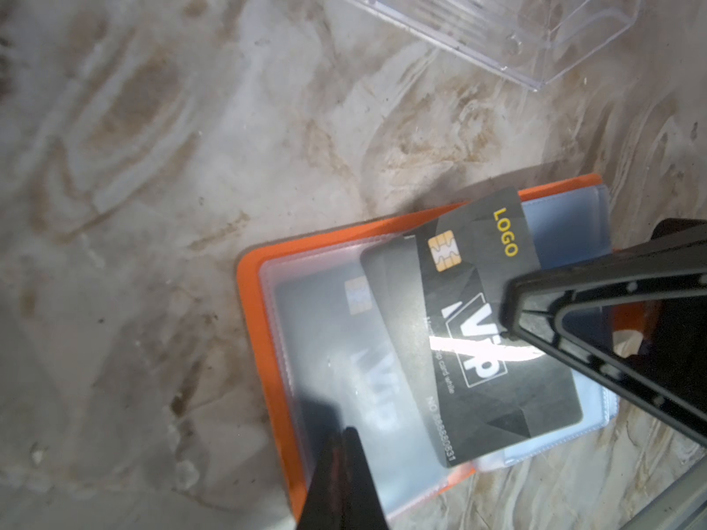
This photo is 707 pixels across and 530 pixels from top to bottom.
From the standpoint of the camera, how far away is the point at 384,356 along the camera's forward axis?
102 millimetres

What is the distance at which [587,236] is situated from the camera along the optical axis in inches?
4.66

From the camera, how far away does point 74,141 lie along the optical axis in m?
0.072

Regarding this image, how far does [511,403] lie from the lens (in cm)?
10.8

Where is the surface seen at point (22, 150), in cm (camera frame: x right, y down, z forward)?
(-7.8, -2.5, 6.8)

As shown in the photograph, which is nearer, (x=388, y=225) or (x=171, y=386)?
(x=171, y=386)

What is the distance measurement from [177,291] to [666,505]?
0.315 metres

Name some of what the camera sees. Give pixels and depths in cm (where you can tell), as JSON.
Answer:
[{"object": "clear acrylic tiered stand", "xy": [518, 41]}, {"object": "orange leather-like card holder", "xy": [261, 367], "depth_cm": 9.0}, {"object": "black card", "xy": [335, 367], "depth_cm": 9.6}]

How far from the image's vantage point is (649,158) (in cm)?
16.6

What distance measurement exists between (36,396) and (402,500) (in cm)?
11.4

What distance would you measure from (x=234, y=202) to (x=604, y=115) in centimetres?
17.3

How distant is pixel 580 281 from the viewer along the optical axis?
0.314 ft

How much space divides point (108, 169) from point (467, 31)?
12.6cm

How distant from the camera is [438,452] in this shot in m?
0.108

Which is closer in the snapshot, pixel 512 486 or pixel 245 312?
pixel 245 312

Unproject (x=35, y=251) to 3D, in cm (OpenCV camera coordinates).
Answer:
(-7.8, -0.3, 6.9)

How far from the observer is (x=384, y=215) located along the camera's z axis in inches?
4.19

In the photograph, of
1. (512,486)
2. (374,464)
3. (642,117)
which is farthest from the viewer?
(642,117)
